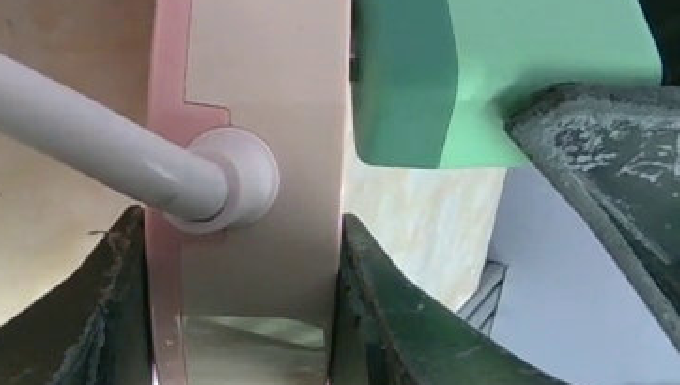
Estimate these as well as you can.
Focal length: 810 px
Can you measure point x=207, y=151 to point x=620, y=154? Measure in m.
0.065 m
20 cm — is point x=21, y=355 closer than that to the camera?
yes
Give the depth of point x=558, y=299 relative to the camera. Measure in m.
0.748 m
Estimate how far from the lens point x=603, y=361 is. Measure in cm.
74.2 cm
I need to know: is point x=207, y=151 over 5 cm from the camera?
yes
